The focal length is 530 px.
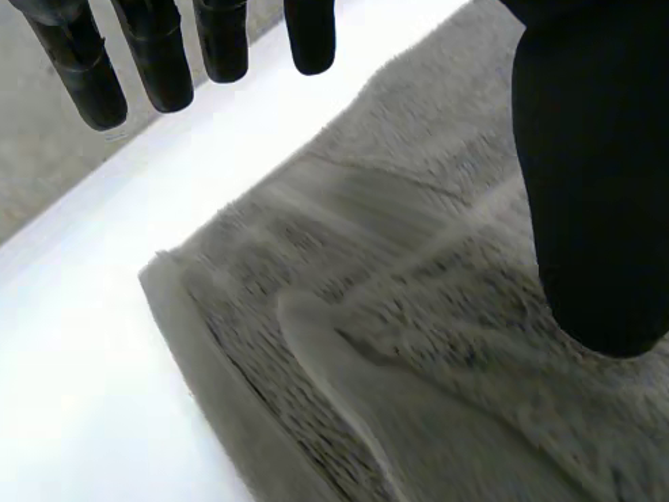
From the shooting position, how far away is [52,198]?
54.8 cm

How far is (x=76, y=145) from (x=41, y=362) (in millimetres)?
354

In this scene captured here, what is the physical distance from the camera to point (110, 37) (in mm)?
533

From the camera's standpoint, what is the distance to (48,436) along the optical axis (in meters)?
0.209

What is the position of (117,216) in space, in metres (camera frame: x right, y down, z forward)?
(-0.159, -0.025, 0.387)

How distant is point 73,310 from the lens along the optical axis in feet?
0.942

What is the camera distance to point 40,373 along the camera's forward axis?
0.252m

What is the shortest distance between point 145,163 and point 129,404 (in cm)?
31.2

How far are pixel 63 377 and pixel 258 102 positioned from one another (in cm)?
26.0

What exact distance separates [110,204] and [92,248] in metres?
0.075

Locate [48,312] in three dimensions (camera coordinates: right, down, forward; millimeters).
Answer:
(-167, 36, 305)

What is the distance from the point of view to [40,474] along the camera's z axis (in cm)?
19.3

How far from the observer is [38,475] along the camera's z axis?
19.2 cm

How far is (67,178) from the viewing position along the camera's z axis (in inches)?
21.69

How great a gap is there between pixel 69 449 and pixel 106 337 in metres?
0.061

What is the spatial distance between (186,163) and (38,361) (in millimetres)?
187

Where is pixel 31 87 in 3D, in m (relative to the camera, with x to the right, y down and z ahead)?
(-0.298, -0.161, 0.513)

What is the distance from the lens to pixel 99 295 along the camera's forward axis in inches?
11.24
